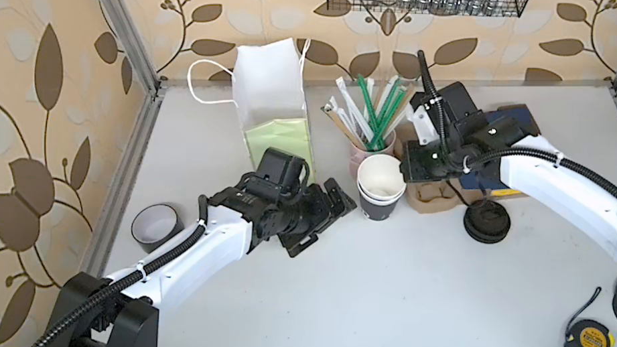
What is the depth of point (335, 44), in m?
1.172
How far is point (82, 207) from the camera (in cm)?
98.3
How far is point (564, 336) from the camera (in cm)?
83.8
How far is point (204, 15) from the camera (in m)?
1.114
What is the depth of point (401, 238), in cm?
97.0
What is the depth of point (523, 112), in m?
1.105
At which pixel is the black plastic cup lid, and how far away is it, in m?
(486, 221), 0.963 m
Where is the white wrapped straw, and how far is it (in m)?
(358, 114), 0.980 m
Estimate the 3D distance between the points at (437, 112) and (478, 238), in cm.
36.9
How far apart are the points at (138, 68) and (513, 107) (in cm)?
89.7
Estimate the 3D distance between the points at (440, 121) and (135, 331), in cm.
45.4
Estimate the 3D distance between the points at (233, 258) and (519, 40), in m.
0.870
